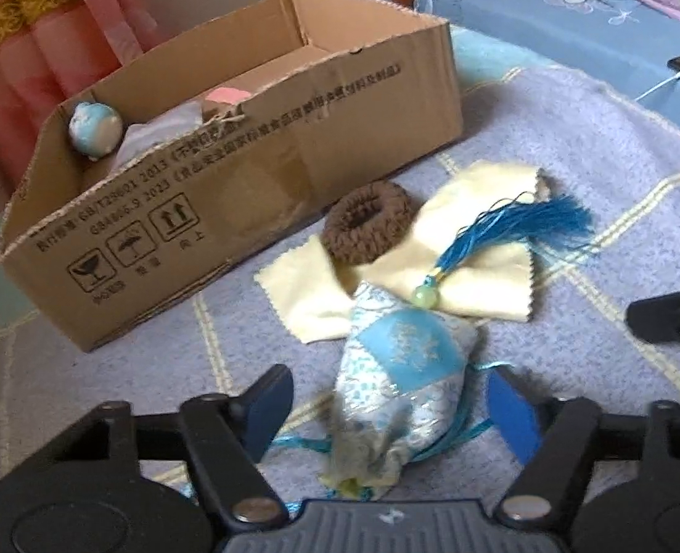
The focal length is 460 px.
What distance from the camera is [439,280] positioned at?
0.181 m

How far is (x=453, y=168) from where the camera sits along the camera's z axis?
25.0cm

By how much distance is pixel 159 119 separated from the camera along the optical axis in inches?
12.48

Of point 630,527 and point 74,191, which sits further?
point 74,191

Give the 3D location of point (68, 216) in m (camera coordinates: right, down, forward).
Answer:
(-0.121, -0.025, 0.176)

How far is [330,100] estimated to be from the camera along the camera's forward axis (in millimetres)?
205

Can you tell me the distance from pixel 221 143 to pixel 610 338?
183mm

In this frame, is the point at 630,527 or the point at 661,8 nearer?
the point at 630,527

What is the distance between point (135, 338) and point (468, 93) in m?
0.264

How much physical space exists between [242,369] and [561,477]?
0.503 feet

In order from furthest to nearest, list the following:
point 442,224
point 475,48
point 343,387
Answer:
point 475,48, point 442,224, point 343,387

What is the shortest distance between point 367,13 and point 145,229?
205mm

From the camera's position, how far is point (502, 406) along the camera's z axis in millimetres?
115

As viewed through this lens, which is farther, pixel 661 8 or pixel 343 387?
pixel 661 8

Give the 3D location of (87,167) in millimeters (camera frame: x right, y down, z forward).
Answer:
(-225, -93, 354)

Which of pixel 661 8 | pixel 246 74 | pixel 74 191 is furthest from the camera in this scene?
pixel 661 8

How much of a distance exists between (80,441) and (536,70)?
0.351 meters

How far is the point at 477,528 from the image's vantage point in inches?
2.21

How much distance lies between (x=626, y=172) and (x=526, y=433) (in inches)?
7.30

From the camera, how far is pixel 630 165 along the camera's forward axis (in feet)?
0.698

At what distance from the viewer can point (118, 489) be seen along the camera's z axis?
0.208 feet

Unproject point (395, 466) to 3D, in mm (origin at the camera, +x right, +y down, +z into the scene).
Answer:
(16, 59, 133)

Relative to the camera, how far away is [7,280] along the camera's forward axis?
0.302 meters
